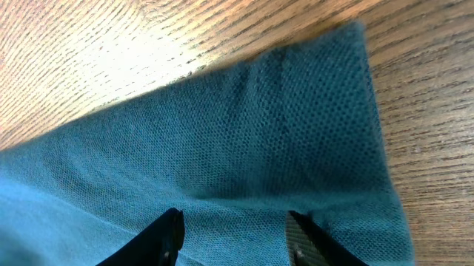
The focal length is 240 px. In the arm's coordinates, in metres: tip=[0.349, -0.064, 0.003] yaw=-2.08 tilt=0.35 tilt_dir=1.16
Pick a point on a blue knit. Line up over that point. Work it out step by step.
Blue knit: at (249, 143)
Spot straight below the gripper: (240, 206)
Error right in the picture ≈ 0.003 m
Error up in the picture ≈ 0.033 m
Picture right, in the arm's axes = (cos(yaw), sin(yaw)) = (cos(-2.08), sin(-2.08)) = (-0.487, -0.873)
Picture up, in the arm's axes = (-sin(yaw), cos(yaw)) = (0.873, -0.487)
Move = error right × picture right + error up × picture up = 0.003 × (-0.487, -0.873) + 0.033 × (0.873, -0.487) = (0.027, -0.019) m
Goal = tip + move = (0.349, -0.064) + (0.027, -0.019) = (0.376, -0.083) m
Length of the move = √(0.027² + (-0.019)²) = 0.033 m
Already lined up (within 0.02 m)? 0.033 ≥ 0.02, so no
